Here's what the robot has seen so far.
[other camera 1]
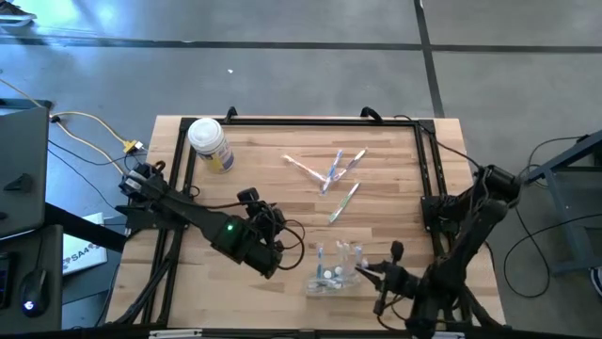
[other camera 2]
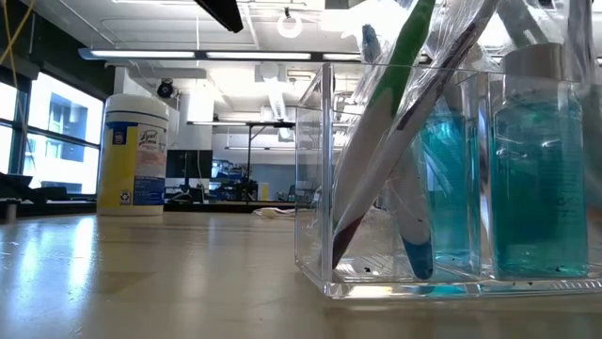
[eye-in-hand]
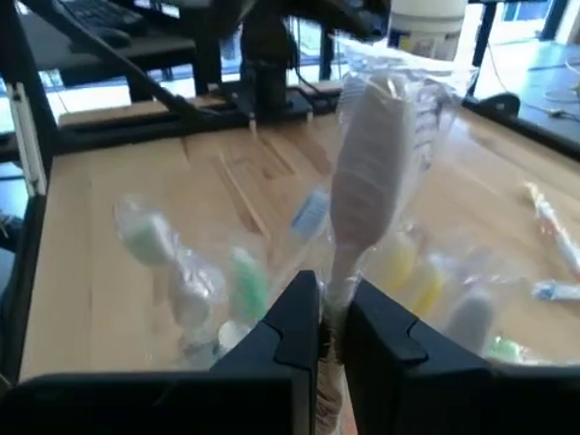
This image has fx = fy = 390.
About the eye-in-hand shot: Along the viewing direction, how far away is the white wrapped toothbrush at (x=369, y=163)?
Approx. 7.9 centimeters

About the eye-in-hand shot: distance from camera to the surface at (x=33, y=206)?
Approx. 47.3 centimeters

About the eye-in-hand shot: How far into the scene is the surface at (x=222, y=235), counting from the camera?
Approx. 43.4 centimeters

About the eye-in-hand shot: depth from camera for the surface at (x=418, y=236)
Approx. 43.3 centimeters

